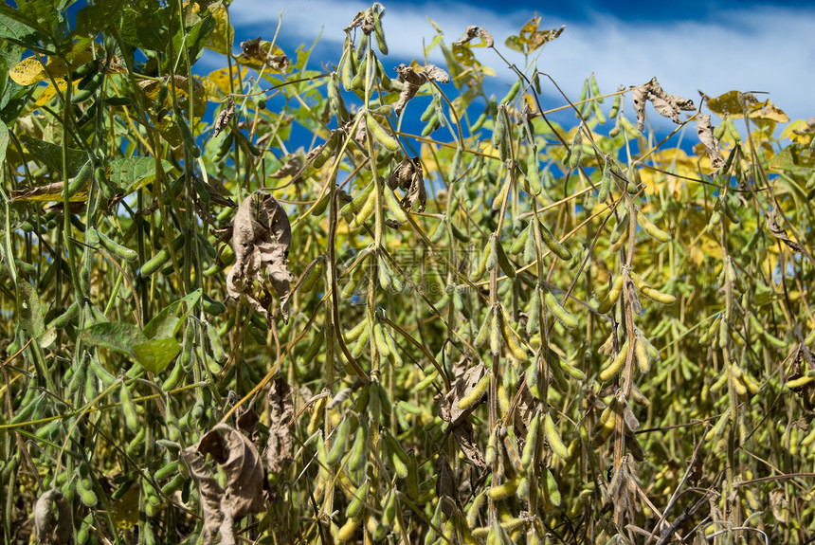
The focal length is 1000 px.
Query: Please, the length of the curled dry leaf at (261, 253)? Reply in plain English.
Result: From one end to the other, the curled dry leaf at (261, 253) is roughly 10.0cm.
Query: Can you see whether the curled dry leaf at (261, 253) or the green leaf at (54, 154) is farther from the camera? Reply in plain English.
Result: Of the curled dry leaf at (261, 253) and the green leaf at (54, 154), the one farther from the camera is the green leaf.
